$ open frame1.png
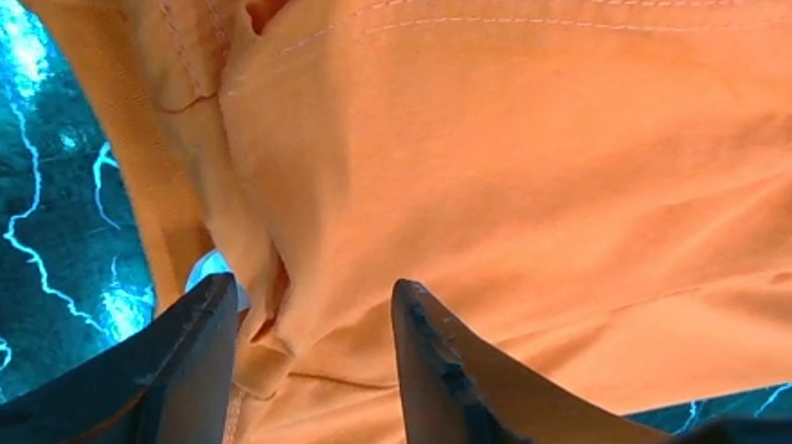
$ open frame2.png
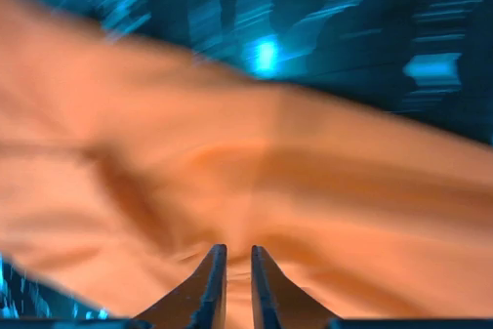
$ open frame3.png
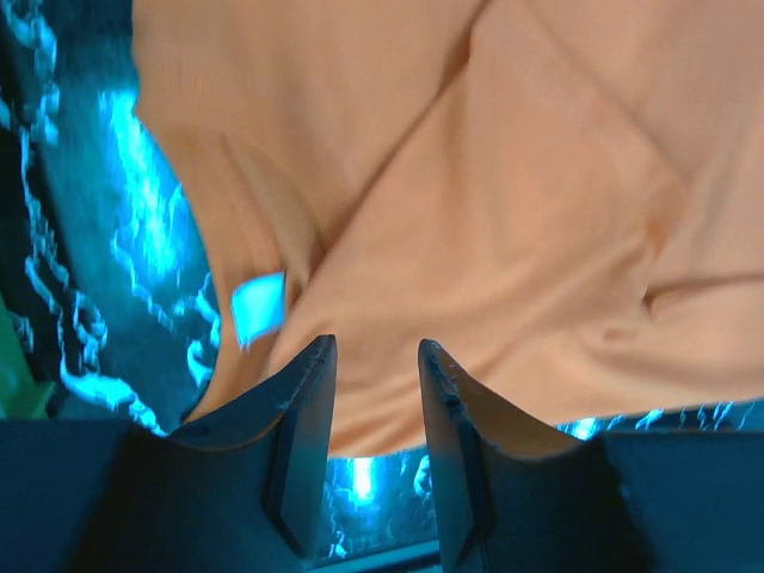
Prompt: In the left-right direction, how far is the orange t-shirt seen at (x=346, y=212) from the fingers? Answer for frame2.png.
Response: right: 5.1 cm

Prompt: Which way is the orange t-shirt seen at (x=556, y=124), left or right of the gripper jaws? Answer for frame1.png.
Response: right

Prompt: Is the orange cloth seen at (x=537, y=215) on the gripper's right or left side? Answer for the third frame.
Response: right

